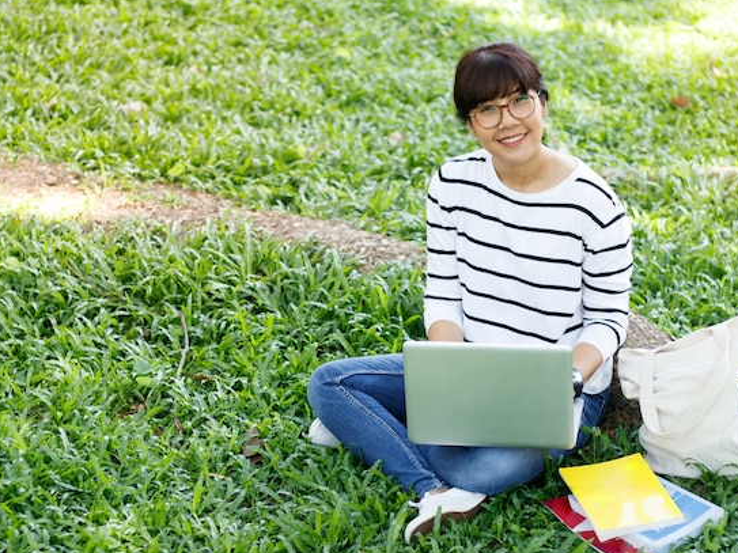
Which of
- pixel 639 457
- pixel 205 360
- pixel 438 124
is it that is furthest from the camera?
pixel 438 124

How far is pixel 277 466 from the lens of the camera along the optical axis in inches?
122

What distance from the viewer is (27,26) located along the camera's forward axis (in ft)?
18.9

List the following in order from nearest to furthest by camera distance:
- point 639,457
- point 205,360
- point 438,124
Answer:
point 639,457
point 205,360
point 438,124

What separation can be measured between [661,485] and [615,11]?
17.1 feet

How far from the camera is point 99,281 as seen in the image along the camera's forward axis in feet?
12.5

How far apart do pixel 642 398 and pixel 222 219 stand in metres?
1.98

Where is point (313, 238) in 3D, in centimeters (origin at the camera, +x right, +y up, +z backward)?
(-22, 15, -416)

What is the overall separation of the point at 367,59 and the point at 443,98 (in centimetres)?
64

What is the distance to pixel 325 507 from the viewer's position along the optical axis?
2.89m

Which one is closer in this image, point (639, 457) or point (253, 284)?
point (639, 457)

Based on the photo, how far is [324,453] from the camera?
10.3 feet

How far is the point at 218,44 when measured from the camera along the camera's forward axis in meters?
6.07

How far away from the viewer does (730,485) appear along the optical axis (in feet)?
9.57

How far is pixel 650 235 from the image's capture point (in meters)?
4.51

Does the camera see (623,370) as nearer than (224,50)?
Yes

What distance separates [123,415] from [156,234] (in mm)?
1008

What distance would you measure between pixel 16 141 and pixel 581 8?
416 cm

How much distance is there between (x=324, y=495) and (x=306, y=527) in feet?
0.66

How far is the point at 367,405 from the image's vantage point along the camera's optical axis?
306 centimetres

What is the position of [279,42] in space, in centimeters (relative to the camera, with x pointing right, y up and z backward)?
(-52, 137, -624)

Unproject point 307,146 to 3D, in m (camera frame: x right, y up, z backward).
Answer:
(-0.30, 0.63, -5.17)

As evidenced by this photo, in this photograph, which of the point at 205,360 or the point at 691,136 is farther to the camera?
the point at 691,136
